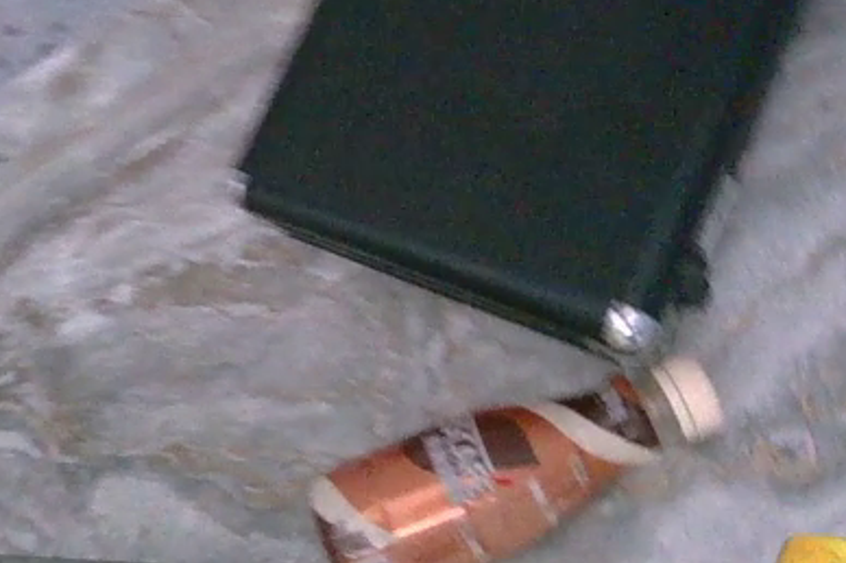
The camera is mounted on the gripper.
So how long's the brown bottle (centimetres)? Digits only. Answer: 16.2
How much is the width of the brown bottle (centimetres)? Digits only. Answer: 5.1
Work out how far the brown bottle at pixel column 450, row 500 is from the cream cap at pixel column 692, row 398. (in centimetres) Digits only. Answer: 10.1
